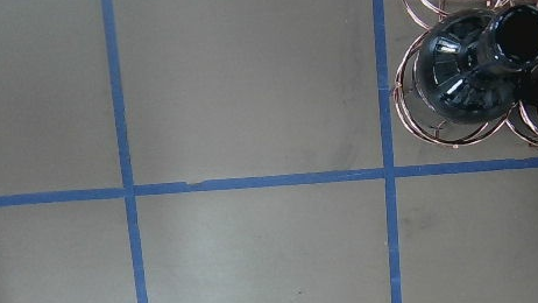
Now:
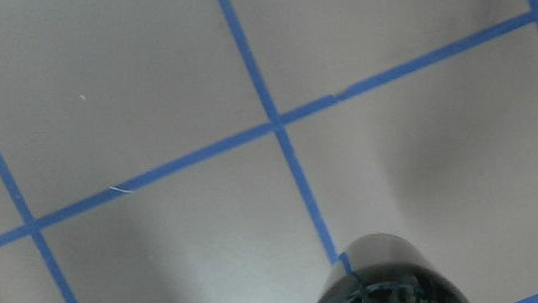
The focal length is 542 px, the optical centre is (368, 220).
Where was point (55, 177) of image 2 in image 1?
out of view
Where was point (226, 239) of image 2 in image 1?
[52, 277]
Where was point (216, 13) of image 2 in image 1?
[103, 78]
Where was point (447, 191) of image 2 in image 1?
[266, 299]
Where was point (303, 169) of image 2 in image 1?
[141, 238]
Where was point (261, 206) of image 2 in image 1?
[93, 259]
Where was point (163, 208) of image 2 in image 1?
[3, 231]
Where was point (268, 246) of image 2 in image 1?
[89, 296]
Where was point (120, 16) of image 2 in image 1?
[15, 53]
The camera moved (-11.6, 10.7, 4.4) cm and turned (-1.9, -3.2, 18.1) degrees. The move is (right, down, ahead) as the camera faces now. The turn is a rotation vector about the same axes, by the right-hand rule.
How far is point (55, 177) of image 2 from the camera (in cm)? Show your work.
Same point in image 1: out of view, so can't triangulate
Estimated depth ≈ 48.3 cm
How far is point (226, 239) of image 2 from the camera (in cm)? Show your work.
Same point in image 1: (52, 277)
Lens distortion: small
Corrected for the turn = (52, 277) rotated by (1.9, 3.2, -18.1) degrees = (122, 345)
Parallax in y = 345 - 239 = 106 px
Pixels from centre = 345 - 220 = 125 px
Depth = (focal length × move down - pixels from centre × move ahead) / parallax = (542 × 10.7 - 125 × 4.4) / 106 = (5799.4 - 550) / 106 = 5249.4 / 106 = 49.5 cm
